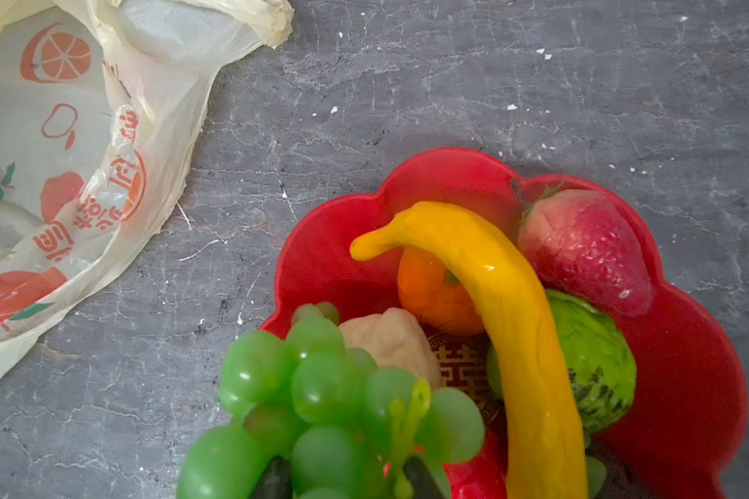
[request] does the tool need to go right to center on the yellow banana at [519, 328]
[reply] yes
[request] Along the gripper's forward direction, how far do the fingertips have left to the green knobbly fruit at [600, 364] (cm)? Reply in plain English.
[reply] The approach depth from the fingertips to the green knobbly fruit at [600, 364] is about 7.6 cm.
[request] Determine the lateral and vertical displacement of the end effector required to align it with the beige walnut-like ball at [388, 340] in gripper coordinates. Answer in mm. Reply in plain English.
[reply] The sideways and vertical offset from the gripper's axis to the beige walnut-like ball at [388, 340] is 23 mm right and 34 mm down.
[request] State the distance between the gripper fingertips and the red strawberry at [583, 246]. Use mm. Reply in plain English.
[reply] The distance from the fingertips to the red strawberry at [583, 246] is 162 mm.
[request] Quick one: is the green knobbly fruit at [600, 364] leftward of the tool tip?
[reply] no
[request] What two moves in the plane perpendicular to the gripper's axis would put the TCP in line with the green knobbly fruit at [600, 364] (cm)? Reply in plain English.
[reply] To center the green knobbly fruit at [600, 364] on the tool axis, the gripper moves 12.3 cm right and 3.6 cm down.
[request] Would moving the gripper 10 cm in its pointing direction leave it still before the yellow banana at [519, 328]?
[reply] no
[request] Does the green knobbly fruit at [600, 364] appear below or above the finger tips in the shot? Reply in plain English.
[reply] The green knobbly fruit at [600, 364] appears above the finger tips in the shot.
